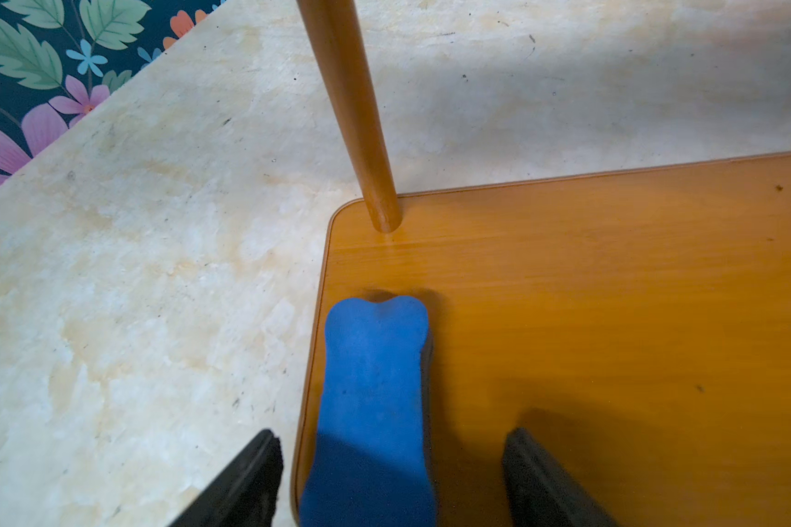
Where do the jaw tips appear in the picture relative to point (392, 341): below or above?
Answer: Below.
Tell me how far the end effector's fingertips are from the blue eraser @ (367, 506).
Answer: 0.6 inches.
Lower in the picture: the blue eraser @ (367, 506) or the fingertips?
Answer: The blue eraser @ (367, 506).
